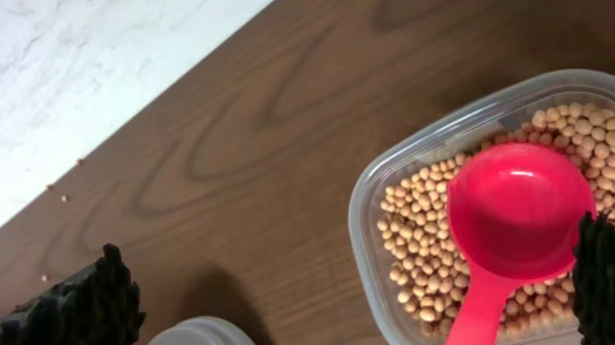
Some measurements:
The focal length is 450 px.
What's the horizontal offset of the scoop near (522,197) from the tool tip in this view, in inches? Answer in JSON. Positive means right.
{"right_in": 3.4}
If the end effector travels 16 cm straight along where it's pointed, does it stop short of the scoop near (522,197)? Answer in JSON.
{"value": false}
